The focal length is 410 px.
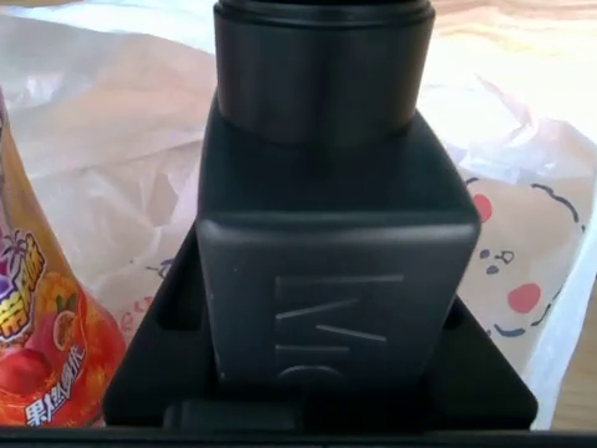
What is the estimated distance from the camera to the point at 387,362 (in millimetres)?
68

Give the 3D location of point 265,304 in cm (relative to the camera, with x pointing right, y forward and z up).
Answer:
(-0.5, 5.8, -1.1)

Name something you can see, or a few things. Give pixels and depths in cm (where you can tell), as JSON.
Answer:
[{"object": "bag", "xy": [542, 249]}, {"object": "scanner", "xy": [323, 249], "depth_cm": 5.2}]

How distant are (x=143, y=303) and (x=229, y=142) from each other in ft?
0.552

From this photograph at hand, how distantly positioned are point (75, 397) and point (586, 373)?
0.203m

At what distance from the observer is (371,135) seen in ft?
0.204

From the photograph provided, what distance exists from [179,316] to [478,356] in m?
0.058

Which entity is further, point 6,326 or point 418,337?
point 6,326

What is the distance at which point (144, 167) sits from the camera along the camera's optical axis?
0.273 meters

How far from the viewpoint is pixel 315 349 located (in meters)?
0.064

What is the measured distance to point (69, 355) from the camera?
144mm

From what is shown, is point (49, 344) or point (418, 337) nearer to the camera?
point (418, 337)

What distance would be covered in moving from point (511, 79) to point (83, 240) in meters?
0.320

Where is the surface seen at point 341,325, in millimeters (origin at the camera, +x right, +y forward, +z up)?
(6, 61, -15)

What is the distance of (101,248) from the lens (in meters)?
0.243

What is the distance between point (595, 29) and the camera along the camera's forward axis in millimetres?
279

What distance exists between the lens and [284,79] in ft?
0.185

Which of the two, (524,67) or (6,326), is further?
(524,67)
